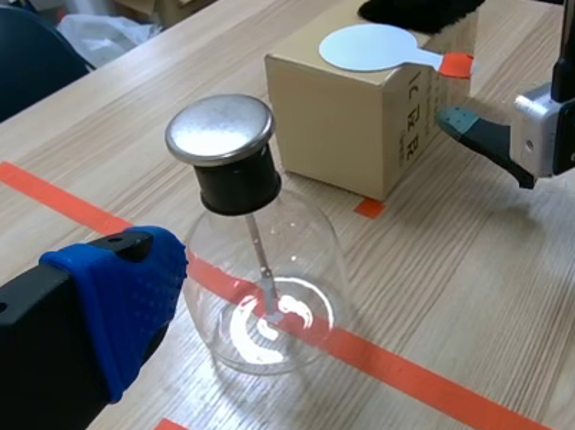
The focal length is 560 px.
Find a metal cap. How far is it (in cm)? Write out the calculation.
Location: (219, 130)
Endpoints: (202, 99), (262, 208)
Span in the image = √((262 - 202)² + (208 - 99)²) = 124 px
True span ≈ 5.7 cm
Depth = focal length · true span / span in the image = 560 · 5.7 / 124 = 25.7 cm
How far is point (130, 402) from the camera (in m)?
0.32
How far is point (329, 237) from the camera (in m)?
0.31
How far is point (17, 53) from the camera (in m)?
0.60
